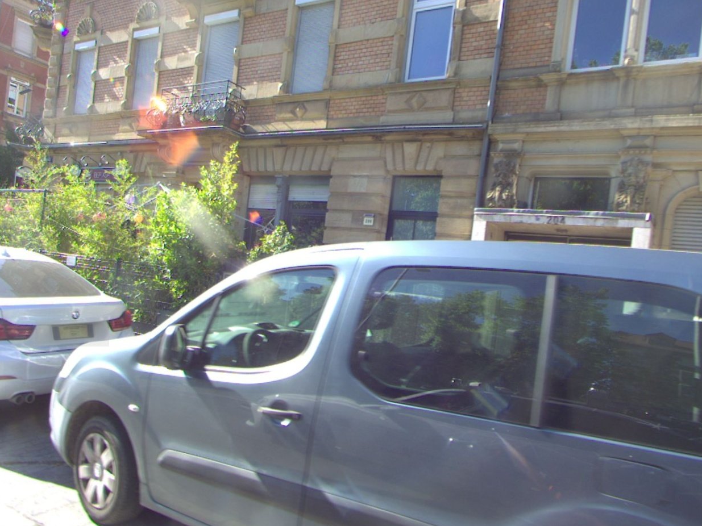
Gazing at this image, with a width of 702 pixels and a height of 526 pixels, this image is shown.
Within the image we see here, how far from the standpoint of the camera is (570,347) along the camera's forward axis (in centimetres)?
202

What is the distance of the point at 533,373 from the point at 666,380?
0.43 metres

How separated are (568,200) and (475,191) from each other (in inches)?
186

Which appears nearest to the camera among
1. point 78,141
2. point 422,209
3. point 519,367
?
point 519,367

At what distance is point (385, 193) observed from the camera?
1131 centimetres

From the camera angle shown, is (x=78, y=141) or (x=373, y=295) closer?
(x=373, y=295)

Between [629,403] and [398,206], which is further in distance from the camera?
[398,206]

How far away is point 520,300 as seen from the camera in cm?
213

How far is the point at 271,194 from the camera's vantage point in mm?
13073

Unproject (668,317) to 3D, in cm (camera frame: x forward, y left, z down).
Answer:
(214, -118, 20)

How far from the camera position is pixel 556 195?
525 inches

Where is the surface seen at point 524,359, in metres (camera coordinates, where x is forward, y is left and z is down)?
(2.08, -0.63, 0.34)

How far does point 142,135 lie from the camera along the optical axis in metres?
13.6

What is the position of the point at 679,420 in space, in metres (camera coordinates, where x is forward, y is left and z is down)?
(2.40, -1.38, 0.64)

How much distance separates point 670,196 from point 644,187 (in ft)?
1.55

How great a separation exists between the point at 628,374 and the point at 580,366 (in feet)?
0.49

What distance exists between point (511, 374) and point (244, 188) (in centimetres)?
1177

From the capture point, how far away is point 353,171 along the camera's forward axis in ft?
37.9

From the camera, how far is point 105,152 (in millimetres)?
15853

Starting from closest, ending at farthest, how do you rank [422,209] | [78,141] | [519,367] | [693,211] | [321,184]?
1. [519,367]
2. [693,211]
3. [422,209]
4. [321,184]
5. [78,141]

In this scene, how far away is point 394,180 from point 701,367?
9380 millimetres

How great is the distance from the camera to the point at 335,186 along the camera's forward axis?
11768mm

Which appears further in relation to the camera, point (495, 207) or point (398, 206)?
point (398, 206)
